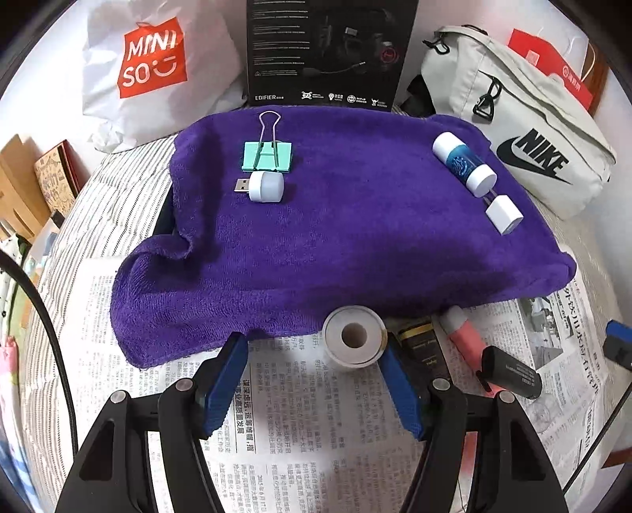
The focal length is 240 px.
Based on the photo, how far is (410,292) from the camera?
11.1 cm

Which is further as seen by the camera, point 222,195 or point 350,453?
point 222,195

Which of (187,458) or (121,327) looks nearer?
(187,458)

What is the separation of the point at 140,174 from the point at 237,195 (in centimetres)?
14.4

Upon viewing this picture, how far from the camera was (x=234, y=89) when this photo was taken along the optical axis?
0.245m

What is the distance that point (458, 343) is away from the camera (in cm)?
12.7

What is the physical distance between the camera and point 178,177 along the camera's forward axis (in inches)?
5.59

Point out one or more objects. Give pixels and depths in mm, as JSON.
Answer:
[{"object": "purple towel", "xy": [355, 245], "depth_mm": 159}]

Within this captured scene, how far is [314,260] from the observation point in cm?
15.2

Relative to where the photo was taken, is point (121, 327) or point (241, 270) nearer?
point (121, 327)

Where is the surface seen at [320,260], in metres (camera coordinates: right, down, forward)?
(0.005, -0.008, 0.152)

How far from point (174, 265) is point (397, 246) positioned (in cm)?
14.4

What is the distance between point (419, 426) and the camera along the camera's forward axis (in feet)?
0.198

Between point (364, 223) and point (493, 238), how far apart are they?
0.422ft

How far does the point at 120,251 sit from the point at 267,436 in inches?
6.96

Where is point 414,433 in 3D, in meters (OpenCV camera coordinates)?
(0.034, 0.053, 0.063)

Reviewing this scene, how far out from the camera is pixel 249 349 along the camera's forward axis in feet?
0.416

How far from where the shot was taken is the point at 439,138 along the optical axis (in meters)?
0.210
